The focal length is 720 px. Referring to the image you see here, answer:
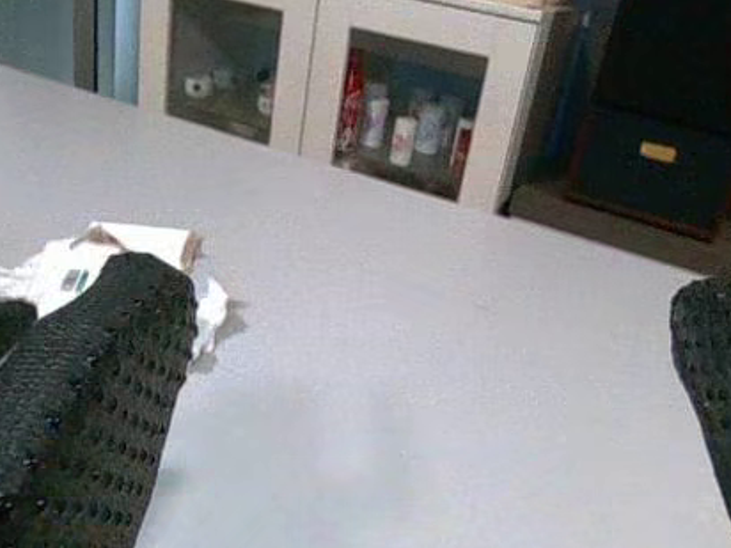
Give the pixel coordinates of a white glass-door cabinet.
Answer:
(348,82)

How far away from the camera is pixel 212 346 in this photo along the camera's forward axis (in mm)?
422

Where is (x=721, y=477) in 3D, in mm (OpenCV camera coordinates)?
(45, 26, 90)

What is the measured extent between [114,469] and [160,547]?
233 millimetres

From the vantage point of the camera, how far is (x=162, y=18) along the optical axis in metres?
1.308

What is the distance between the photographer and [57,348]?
7.3 centimetres

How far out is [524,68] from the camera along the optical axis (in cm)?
107.0

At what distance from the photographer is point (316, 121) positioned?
1253 millimetres

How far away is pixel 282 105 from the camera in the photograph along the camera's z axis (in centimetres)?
126.8

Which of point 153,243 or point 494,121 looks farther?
point 494,121

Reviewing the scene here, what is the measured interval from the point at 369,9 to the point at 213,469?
3.152 ft

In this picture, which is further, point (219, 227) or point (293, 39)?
point (293, 39)

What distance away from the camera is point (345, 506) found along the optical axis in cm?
32.4

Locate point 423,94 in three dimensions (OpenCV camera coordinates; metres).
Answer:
(0.105, -0.324, 1.272)

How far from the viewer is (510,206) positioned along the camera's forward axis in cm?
115.9

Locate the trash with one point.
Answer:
[66,268]

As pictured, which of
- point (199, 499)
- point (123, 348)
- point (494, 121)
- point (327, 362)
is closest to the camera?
point (123, 348)

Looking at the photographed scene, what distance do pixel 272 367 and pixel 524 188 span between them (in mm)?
844

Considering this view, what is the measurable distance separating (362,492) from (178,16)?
1.190 meters
